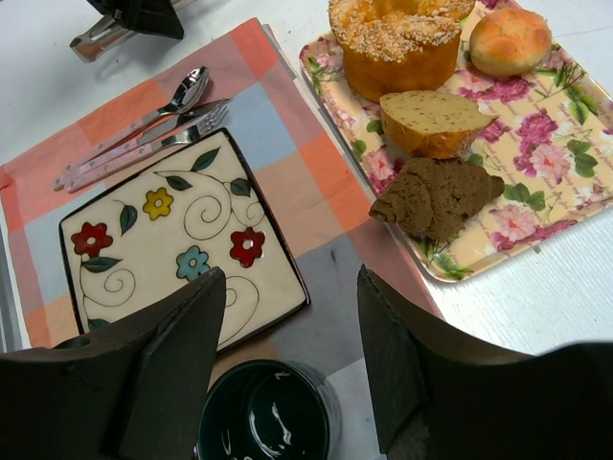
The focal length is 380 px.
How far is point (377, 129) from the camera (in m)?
0.370
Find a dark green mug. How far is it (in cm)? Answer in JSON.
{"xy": [269, 409], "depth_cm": 29.9}
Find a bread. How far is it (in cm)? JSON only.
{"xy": [431, 124], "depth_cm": 28.5}
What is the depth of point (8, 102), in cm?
50.6
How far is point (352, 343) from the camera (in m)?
0.314
